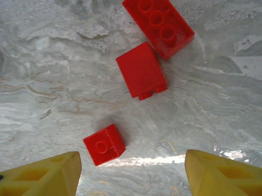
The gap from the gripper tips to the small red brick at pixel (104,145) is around 3 in.
